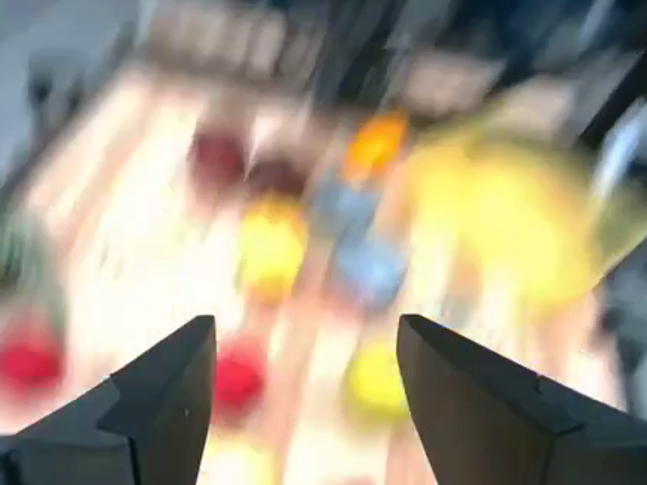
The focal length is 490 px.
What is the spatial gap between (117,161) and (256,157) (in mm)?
189

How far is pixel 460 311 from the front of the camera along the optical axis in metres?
0.535

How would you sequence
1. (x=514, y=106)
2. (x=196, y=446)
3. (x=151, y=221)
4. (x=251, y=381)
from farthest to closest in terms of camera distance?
(x=514, y=106)
(x=151, y=221)
(x=251, y=381)
(x=196, y=446)

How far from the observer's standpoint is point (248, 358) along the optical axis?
42.8 centimetres

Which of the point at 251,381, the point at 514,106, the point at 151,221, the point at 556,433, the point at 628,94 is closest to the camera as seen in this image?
the point at 556,433

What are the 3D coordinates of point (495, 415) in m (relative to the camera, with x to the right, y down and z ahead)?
(0.025, 0.025, 0.073)

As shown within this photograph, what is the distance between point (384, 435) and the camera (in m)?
0.469

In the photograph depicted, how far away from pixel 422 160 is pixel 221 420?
1.469 feet

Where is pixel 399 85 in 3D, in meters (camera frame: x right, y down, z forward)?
(0.121, -0.254, 0.801)

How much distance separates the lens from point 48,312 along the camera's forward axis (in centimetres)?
47.3

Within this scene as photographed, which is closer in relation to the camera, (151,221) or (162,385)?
(162,385)

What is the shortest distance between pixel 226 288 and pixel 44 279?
0.198 meters

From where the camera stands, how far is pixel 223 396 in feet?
1.347

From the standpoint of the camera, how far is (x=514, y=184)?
0.721 meters

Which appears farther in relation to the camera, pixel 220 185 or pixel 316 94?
pixel 316 94

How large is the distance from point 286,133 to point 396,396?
432mm

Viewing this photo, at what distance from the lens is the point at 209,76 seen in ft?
2.540

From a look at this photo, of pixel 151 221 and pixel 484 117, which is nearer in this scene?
pixel 151 221

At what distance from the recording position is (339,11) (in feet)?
1.584

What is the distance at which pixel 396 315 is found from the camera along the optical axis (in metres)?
0.554

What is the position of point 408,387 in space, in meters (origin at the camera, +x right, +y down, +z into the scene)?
(0.017, 0.030, 0.103)

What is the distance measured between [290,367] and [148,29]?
644mm

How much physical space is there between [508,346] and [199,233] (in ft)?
1.231
